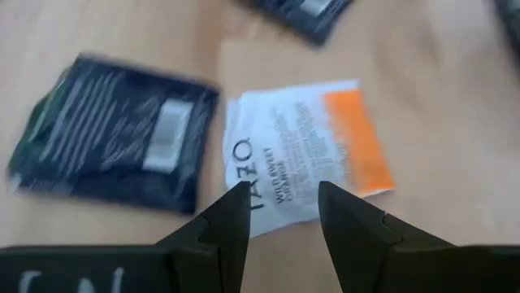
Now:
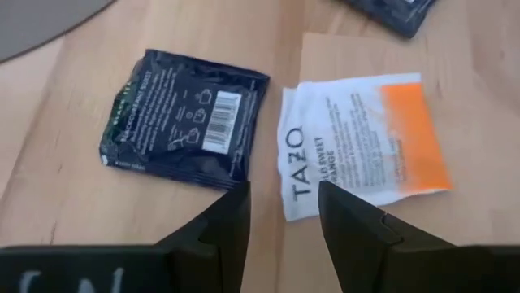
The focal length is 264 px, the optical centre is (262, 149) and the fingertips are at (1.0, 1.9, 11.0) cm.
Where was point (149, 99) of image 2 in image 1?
[79, 112]
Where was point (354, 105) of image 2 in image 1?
[300, 113]
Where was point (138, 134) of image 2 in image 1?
[63, 151]
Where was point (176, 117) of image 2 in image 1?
[113, 132]
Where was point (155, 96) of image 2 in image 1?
[86, 109]
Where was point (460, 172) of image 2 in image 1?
[400, 172]
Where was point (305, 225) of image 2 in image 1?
[259, 242]
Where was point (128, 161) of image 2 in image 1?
[49, 183]
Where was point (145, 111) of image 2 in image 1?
[72, 125]
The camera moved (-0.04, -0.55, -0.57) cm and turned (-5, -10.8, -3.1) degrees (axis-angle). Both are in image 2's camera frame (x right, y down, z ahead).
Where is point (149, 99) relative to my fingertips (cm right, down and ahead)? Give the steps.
In image 1: (79, 112)
Lens distortion: small
Without the rotation = (79, 112) rotated by (5, 10.8, 3.1) degrees = (145, 85)
Disparity in y = 85 - 99 = -14 px
Pixels from centre = 85 - 149 = -64 px
Depth = (focal length · move down - pixels from centre · move ahead) / disparity = (264 · (-0.55) - (-64) · (-0.57)) / (-14) = (-145.2 - 36.48) / (-14) = -181.68 / (-14) = 13.0 cm
Right of the camera = (x - centre x) · depth / focal length = (149 - 262) · 13.0 / 264 = -5.6 cm
Down from the camera = (y - centre y) · depth / focal length = (99 - 149) · 13.0 / 264 = -2.5 cm
Offset = (right, down, depth) - fingertips = (-5.6, -2.5, 13.0) - (1.0, 1.9, 11.0) = (-6.6, -4.4, 2.0) cm
If I closed now, would that point be between the fingertips? no
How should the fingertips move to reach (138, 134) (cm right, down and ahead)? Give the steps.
In image 1: (63, 151)
Lens distortion: small
Without the rotation = (63, 151) rotated by (5, 10.8, 3.1) degrees = (132, 121)
Disparity in y = 121 - 134 = -13 px
Pixels from centre = 121 - 149 = -28 px
Depth = (focal length · move down - pixels from centre · move ahead) / disparity = (264 · (-0.55) - (-28) · (-0.57)) / (-13) = (-145.2 - 15.96) / (-13) = -161.16 / (-13) = 12.4 cm
Right of the camera = (x - centre x) · depth / focal length = (138 - 262) · 12.4 / 264 = -5.8 cm
Down from the camera = (y - centre y) · depth / focal length = (134 - 149) · 12.4 / 264 = -0.7 cm
Offset = (right, down, depth) - fingertips = (-5.8, -0.7, 12.4) - (1.0, 1.9, 11.0) = (-6.8, -2.6, 1.4) cm
If I closed now, would that point be between the fingertips? no
